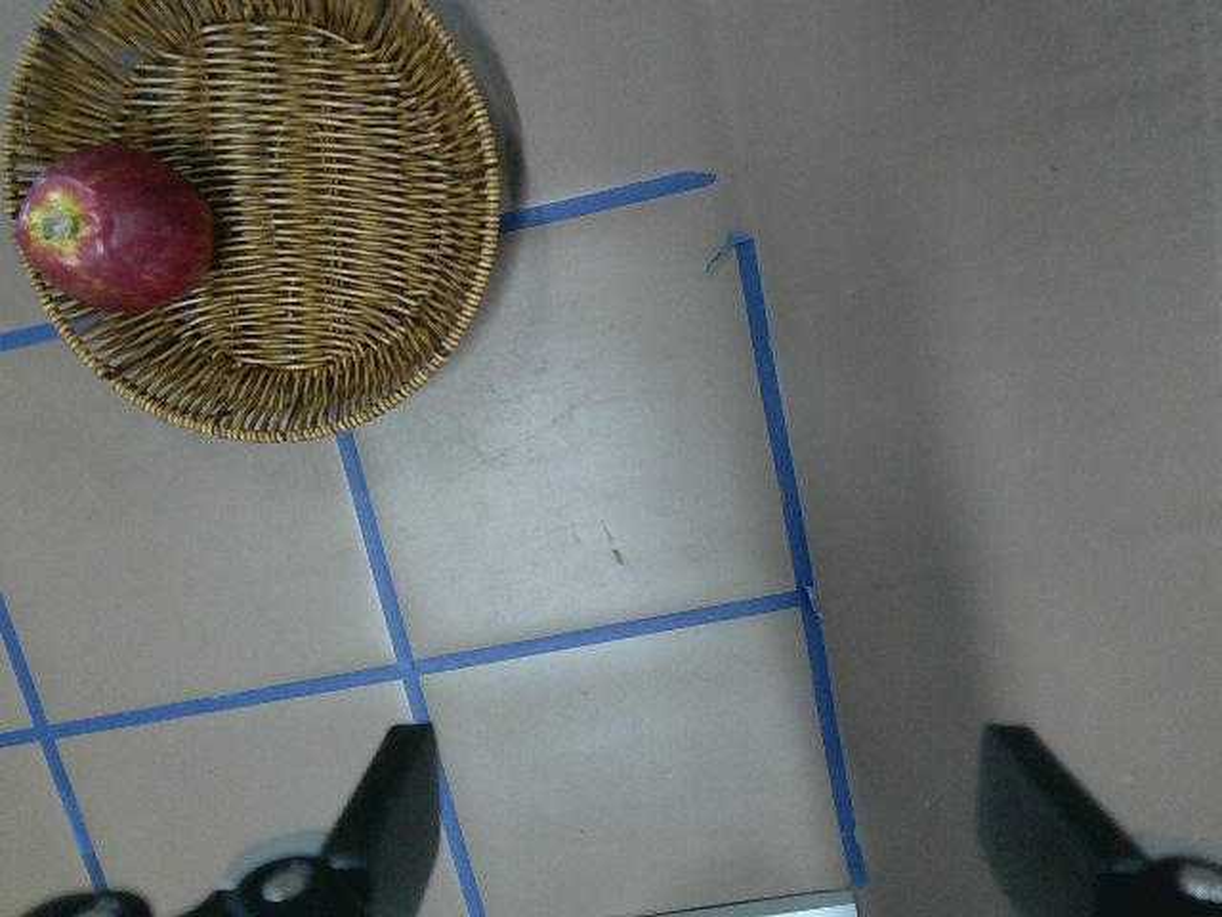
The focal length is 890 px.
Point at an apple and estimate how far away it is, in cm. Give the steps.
Location: (117, 230)
Endpoints: (60, 288), (176, 171)
Size in the image = sqrt((176 - 60)**2 + (288 - 171)**2) = 165 px
Physical size ~ 7.6 cm
Depth = focal length * physical size / size in the image = 890 * 7.6 / 165 = 41.0 cm
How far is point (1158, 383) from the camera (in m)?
0.47
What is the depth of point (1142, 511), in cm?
48.8
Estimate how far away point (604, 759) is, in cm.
53.6
